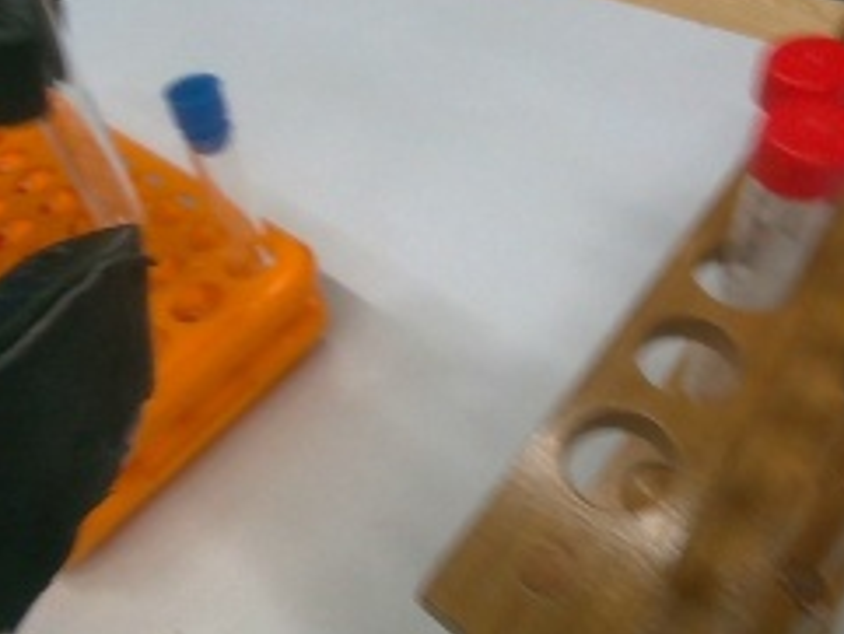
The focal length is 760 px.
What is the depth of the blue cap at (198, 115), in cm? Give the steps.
Actual span: about 2.3 cm
Opposite edges: (189, 75), (208, 153)
Span in pixels = sqrt((208 - 189)^2 + (153 - 75)^2) = 80 px
Depth = focal length * actual span / span in pixels = 760 * 2.3 / 80 = 21.8 cm
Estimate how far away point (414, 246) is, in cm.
32.2
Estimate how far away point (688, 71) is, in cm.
38.8
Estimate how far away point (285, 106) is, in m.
0.410
